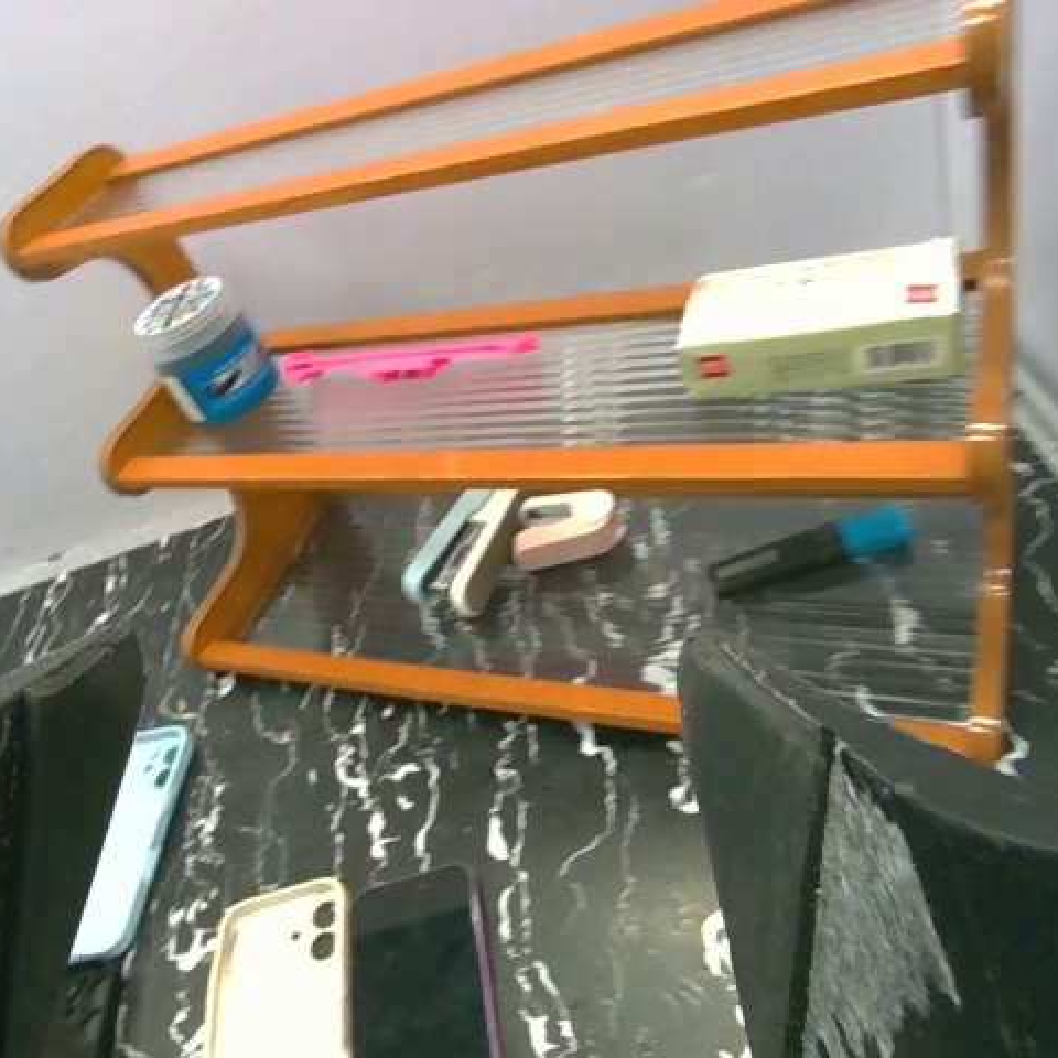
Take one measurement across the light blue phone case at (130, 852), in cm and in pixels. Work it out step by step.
Physical span ≈ 14.8 cm
Opposite edges: (99, 956), (168, 728)
Span in pixels = √((168 − 99)² + (956 − 728)²) = 238 px
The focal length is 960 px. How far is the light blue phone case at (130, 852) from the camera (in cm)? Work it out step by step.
Depth = focal length × physical span ÷ span in pixels = 960 × 14.8 ÷ 238 = 59.7 cm
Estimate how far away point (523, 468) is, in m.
0.447
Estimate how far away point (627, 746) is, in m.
0.509
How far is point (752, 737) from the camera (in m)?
0.112
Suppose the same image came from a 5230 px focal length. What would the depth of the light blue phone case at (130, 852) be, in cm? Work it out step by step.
Depth = focal length × physical span ÷ span in pixels = 5230 × 14.8 ÷ 238 = 325.2 cm
